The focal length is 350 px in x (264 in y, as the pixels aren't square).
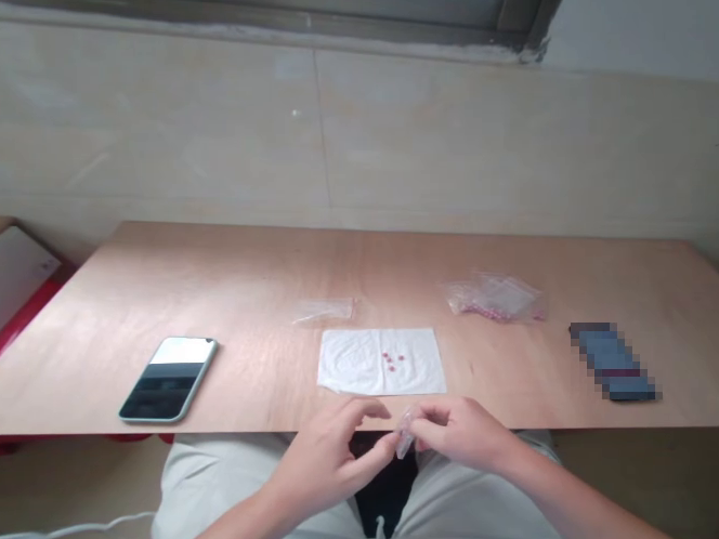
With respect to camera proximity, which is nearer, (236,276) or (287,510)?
(287,510)

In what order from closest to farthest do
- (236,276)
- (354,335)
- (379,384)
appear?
(379,384), (354,335), (236,276)

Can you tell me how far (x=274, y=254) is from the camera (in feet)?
2.33

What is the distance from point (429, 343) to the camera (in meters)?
0.52

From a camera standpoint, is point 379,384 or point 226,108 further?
point 226,108

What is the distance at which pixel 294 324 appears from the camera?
55.5cm

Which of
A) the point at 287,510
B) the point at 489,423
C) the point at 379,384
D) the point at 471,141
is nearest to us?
the point at 287,510

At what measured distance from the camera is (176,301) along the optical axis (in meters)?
0.61

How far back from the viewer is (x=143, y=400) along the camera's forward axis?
1.459 feet

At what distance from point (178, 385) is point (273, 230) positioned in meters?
0.43

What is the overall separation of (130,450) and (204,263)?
2.287 ft

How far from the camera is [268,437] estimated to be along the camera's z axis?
0.42m

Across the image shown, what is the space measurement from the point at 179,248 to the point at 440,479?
2.211 ft

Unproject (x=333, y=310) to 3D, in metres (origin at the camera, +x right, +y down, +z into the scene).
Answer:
(-0.041, 0.088, 0.574)

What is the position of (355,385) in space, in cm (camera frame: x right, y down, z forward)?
(-0.5, 20.8, 45.8)

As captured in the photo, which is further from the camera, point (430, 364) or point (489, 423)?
point (430, 364)

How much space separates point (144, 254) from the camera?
706 mm

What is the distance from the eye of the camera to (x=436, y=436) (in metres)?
0.29

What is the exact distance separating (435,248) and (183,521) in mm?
657

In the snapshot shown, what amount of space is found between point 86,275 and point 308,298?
37.2 cm

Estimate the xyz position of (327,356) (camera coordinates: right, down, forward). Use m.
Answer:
(-0.046, 0.168, 0.502)

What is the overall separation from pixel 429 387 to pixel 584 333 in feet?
0.91

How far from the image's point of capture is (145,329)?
1.822 feet
